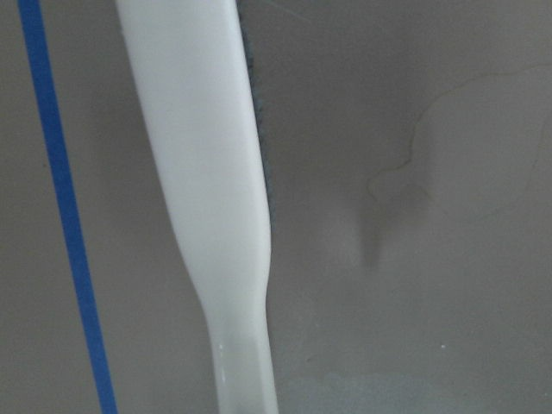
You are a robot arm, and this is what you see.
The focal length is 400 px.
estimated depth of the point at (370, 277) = 21.3 cm.
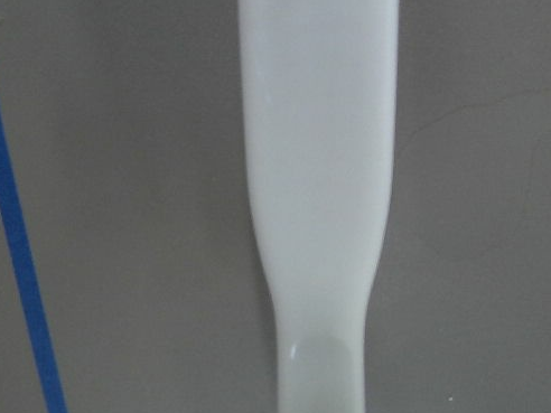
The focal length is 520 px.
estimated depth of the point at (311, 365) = 13.3 cm.
